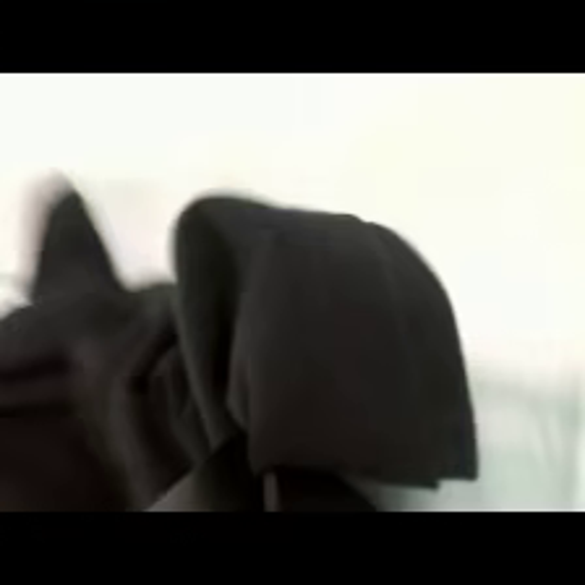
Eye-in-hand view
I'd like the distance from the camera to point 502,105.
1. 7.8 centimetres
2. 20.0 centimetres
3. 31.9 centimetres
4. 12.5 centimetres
2
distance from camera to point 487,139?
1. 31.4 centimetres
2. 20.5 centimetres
2
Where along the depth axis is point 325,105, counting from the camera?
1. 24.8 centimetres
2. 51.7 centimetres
1
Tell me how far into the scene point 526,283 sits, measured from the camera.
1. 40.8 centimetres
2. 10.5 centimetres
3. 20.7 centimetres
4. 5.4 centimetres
3
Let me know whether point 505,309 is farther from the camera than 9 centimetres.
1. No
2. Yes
2
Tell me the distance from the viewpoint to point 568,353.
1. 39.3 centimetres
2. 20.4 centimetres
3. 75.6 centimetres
2
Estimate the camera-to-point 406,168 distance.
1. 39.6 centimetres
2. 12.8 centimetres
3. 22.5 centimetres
3
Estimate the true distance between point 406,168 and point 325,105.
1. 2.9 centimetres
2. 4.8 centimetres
2
